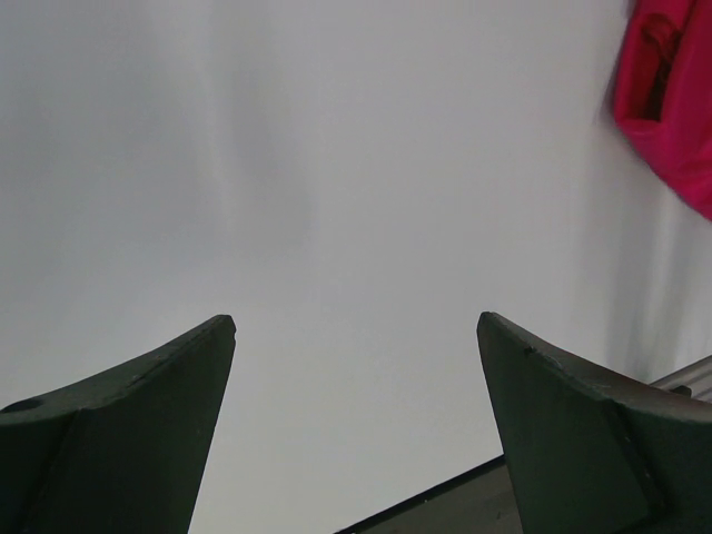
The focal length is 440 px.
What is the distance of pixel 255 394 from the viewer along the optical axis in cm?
28.8

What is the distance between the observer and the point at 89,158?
0.217m

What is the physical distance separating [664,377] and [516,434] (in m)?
0.549

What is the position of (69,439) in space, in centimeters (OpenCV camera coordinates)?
(-4.4, 2.6, 6.5)

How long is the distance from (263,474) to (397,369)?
123 mm

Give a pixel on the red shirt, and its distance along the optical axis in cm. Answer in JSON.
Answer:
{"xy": [668, 100], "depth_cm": 36.8}

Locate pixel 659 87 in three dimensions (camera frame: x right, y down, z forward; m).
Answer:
(0.265, -0.162, 0.381)

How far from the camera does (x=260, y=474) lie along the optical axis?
0.305 m

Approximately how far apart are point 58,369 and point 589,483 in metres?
0.256

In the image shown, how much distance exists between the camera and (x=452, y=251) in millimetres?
337

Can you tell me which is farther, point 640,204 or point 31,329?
point 640,204

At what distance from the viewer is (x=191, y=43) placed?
0.741 feet

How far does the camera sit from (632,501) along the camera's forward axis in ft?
0.223

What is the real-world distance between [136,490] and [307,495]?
27.5 centimetres

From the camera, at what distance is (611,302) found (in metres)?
0.448

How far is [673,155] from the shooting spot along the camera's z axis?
0.395 metres

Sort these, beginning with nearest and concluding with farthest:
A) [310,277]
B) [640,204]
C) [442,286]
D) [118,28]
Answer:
[118,28] < [310,277] < [442,286] < [640,204]
